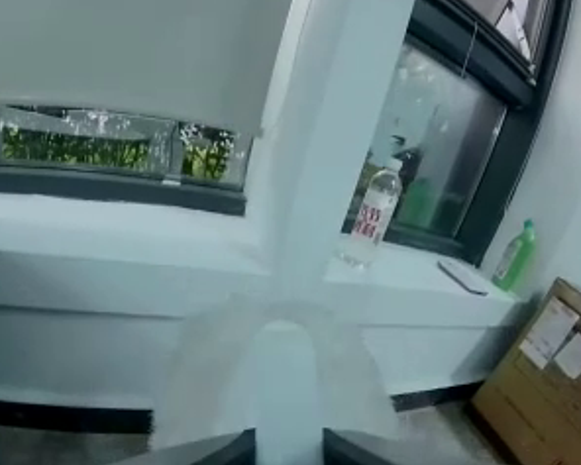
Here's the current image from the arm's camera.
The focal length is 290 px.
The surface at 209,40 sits 46.4 centimetres from the camera.
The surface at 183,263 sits 41.7 centimetres from the camera.
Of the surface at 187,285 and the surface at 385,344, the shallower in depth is the surface at 187,285.
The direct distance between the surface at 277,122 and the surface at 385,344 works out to 52.4 centimetres.
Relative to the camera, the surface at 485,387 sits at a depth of 76.5 centimetres.
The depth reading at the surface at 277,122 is 53.6 centimetres.
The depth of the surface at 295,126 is 45.4 centimetres.
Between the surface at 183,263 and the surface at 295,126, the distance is 26.7 centimetres.
